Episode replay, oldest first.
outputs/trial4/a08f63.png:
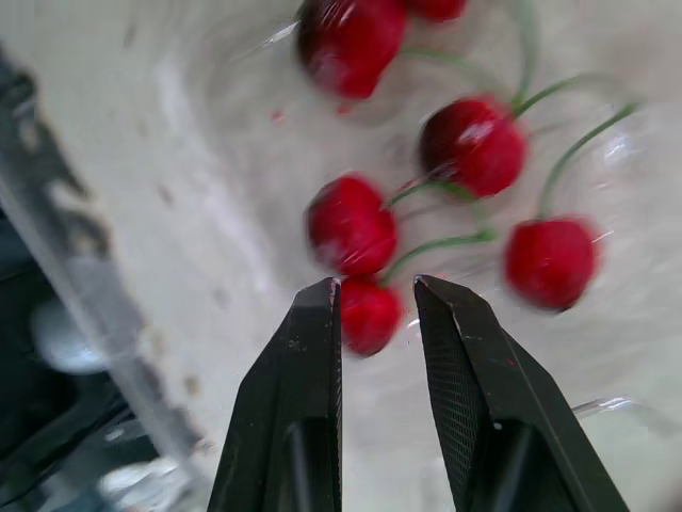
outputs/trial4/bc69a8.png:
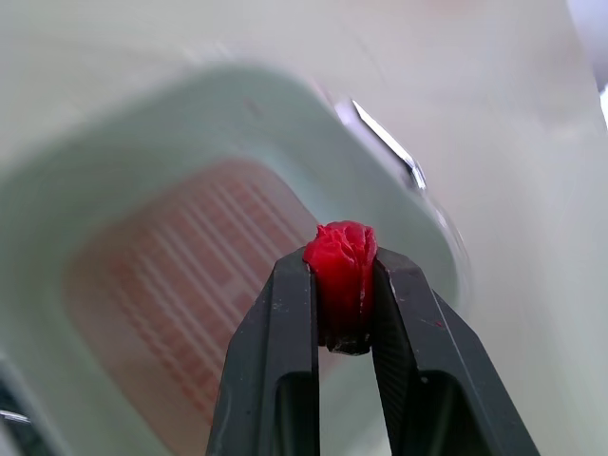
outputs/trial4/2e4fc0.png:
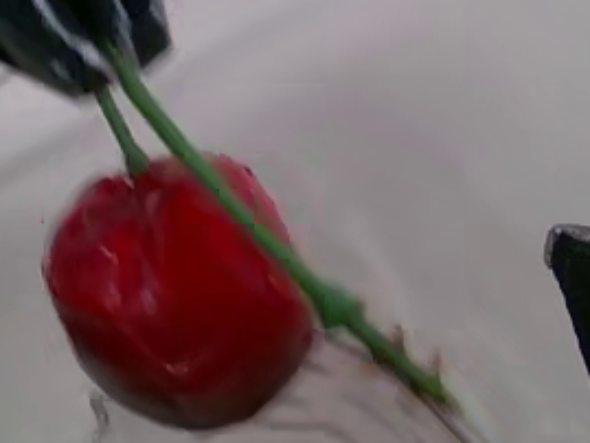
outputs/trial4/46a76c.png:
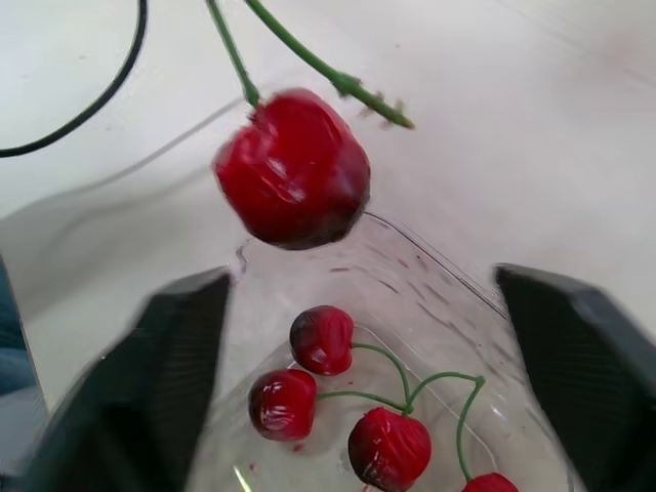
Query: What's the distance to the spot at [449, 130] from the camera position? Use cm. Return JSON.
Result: {"answer_cm": 24.5}
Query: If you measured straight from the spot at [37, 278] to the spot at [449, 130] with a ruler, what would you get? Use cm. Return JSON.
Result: {"answer_cm": 27.2}
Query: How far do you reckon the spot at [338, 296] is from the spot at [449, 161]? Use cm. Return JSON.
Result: {"answer_cm": 10.3}
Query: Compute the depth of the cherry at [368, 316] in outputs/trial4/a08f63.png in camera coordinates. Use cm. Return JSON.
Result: {"answer_cm": 13.2}
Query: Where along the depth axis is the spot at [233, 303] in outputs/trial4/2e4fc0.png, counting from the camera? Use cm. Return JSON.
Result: {"answer_cm": 8.8}
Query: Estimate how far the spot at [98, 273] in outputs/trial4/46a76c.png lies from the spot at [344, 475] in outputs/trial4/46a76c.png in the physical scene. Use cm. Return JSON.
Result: {"answer_cm": 18.3}
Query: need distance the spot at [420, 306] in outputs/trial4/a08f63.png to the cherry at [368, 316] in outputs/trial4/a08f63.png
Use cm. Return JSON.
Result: {"answer_cm": 3.0}
